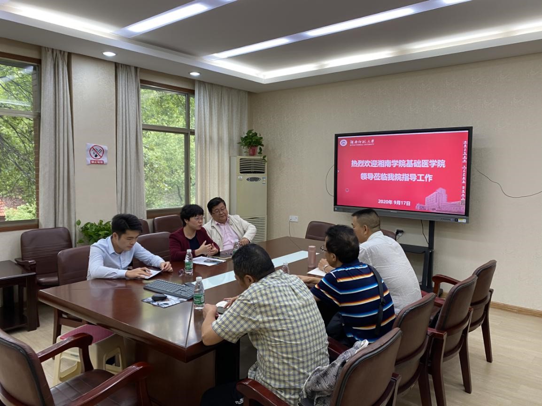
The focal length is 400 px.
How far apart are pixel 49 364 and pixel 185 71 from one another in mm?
3633

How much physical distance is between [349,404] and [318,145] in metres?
4.68

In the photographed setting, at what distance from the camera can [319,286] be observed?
2.16 meters

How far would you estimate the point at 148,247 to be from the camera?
3680mm

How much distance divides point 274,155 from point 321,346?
479 centimetres

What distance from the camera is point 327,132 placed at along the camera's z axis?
5.71m

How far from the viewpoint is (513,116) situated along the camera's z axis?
4.29 meters

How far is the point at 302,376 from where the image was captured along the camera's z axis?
168cm

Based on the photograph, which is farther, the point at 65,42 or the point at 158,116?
the point at 158,116

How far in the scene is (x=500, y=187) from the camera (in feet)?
14.4

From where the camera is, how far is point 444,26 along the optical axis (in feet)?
12.6

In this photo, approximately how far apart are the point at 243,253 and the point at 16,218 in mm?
3529

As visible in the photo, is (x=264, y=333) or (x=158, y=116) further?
(x=158, y=116)

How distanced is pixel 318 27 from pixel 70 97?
281cm

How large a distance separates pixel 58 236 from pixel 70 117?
132 centimetres

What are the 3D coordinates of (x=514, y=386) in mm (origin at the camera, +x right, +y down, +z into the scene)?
(1733, 1305, 2840)

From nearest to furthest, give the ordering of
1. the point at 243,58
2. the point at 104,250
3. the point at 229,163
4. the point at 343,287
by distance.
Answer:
the point at 343,287 < the point at 104,250 < the point at 243,58 < the point at 229,163

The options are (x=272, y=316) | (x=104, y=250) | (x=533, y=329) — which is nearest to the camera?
(x=272, y=316)

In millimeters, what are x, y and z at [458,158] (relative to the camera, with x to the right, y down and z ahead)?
(2065, -487, 4410)

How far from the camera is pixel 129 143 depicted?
4984mm

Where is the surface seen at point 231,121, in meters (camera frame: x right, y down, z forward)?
(-0.61, -1.27, 6.21)

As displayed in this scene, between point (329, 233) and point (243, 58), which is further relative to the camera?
point (243, 58)

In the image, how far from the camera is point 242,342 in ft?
9.74
